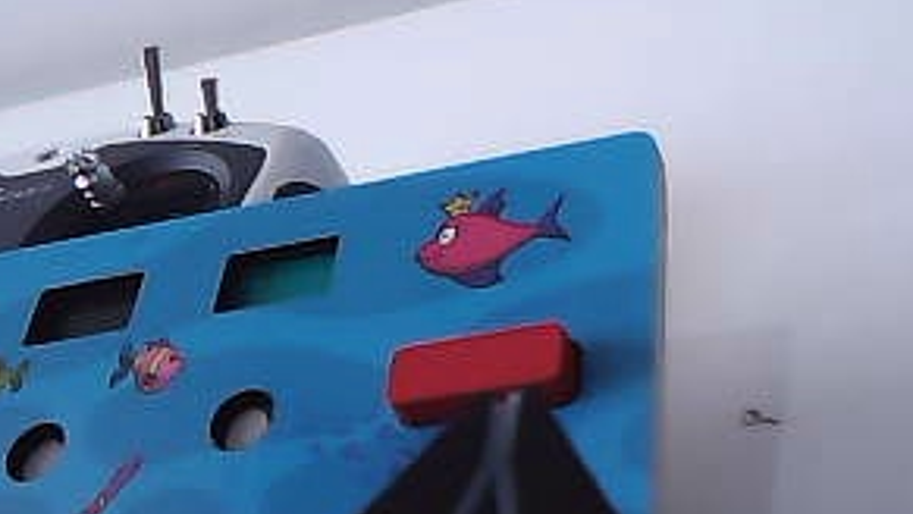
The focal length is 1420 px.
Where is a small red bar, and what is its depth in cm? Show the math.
Pixel: (484, 365)
Edge pixels: (388, 387), (577, 358)
Span in pixels = sqrt((577 - 388)^2 + (387 - 358)^2) = 191 px
Actual span ≈ 3.4 cm
Depth = focal length * actual span / span in pixels = 1420 * 3.4 / 191 = 25.3 cm
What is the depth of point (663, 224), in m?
0.266
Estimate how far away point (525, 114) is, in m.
0.477
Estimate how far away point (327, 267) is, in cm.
28.7
